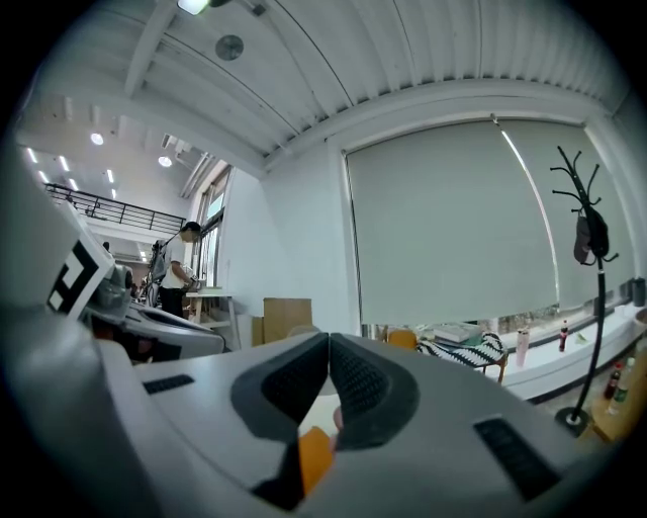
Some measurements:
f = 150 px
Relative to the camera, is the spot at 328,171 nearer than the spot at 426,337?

No.

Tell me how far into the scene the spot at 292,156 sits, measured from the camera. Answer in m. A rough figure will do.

Roughly 1.7 m.

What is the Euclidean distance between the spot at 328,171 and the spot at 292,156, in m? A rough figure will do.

Roughly 0.7 m.

